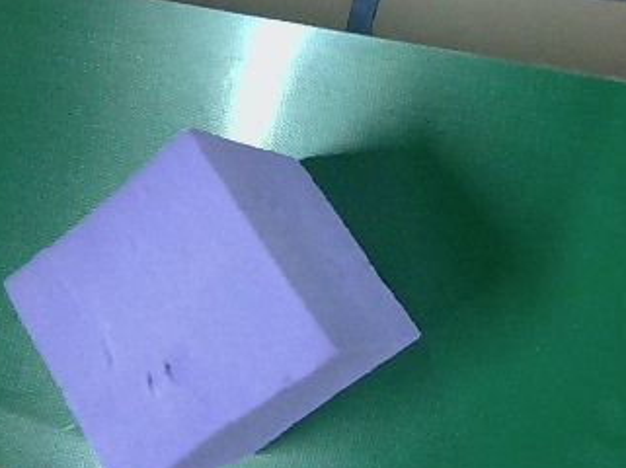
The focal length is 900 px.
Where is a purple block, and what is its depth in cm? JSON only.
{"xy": [211, 303], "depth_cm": 18.0}
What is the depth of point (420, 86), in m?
0.235
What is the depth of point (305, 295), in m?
0.179
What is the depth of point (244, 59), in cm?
25.2
